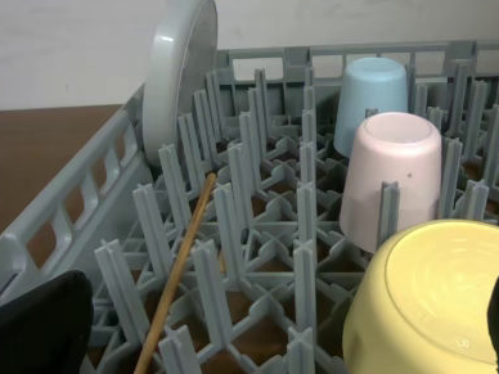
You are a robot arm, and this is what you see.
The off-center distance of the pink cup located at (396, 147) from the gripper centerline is 2.7 inches right.
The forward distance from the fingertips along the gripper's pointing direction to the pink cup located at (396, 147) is 6.7 inches.
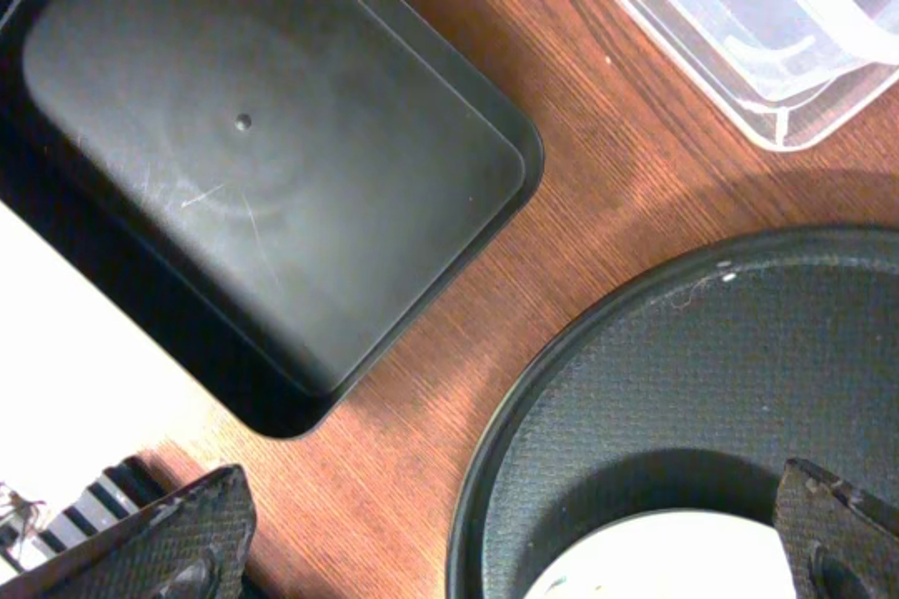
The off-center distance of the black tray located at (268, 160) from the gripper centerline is 5.0 inches left.
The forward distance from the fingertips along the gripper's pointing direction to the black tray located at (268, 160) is 8.0 inches.
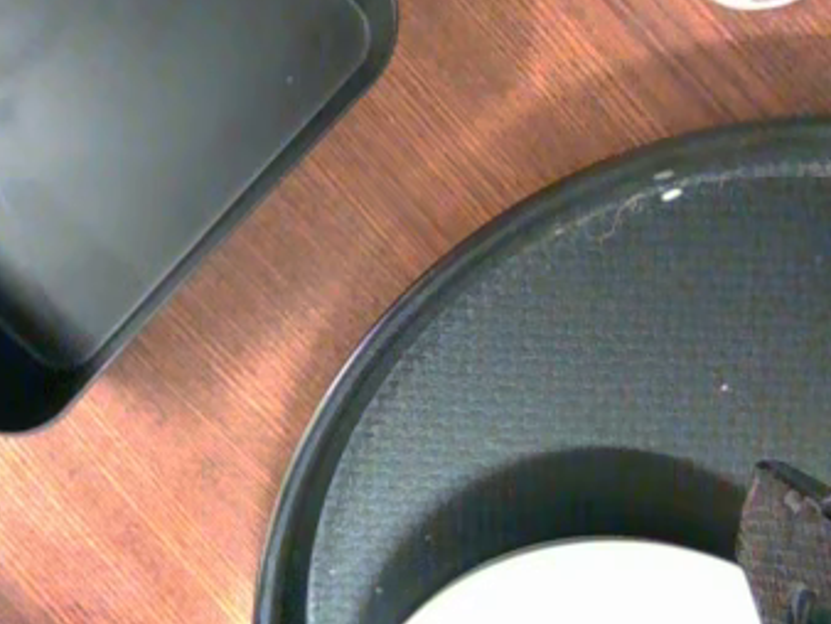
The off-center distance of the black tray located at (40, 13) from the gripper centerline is 4.3 inches left.
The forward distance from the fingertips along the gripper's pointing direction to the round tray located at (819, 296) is 6.2 inches.
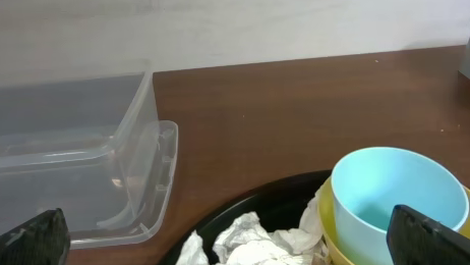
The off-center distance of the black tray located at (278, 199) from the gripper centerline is 1.8 inches right.
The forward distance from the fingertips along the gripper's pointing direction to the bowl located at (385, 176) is 5.8 inches.
